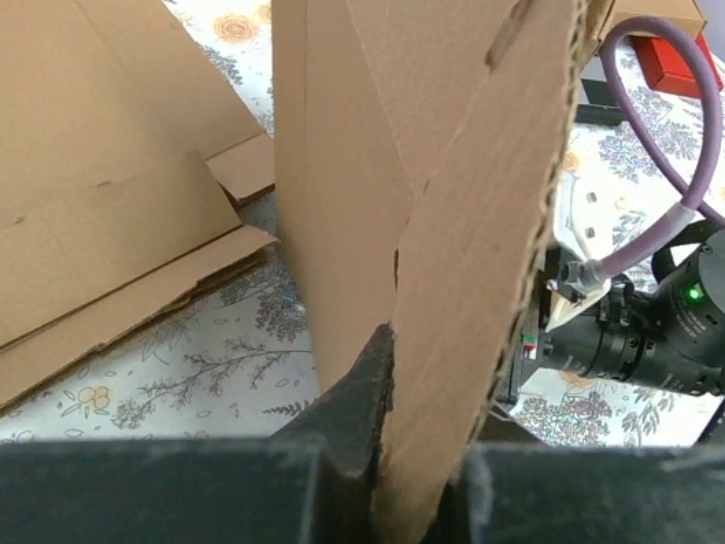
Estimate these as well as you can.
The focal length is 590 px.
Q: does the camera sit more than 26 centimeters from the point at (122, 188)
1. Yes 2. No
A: 1. Yes
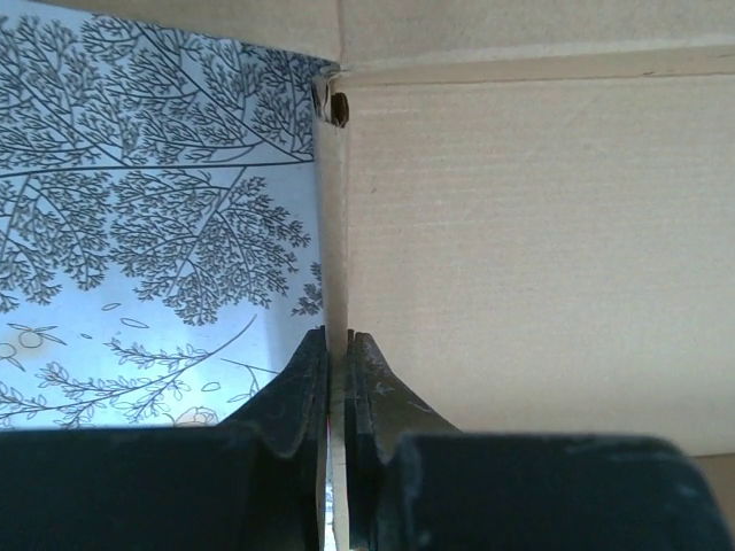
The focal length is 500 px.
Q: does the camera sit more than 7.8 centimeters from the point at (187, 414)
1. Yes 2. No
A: 1. Yes
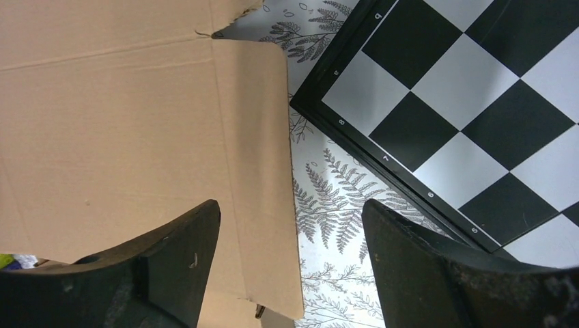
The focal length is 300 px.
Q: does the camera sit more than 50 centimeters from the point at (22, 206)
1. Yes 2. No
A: 2. No
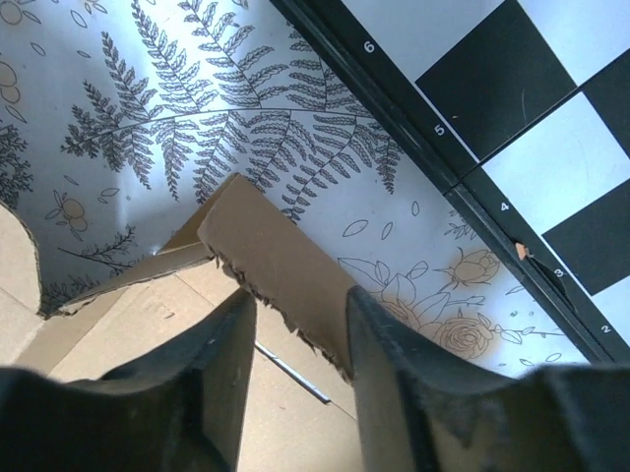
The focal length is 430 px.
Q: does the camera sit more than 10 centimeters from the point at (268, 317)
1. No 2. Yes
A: 2. Yes
